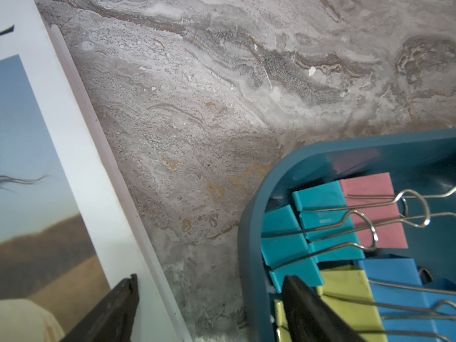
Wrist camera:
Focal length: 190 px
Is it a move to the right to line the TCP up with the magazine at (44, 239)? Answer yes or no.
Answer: No
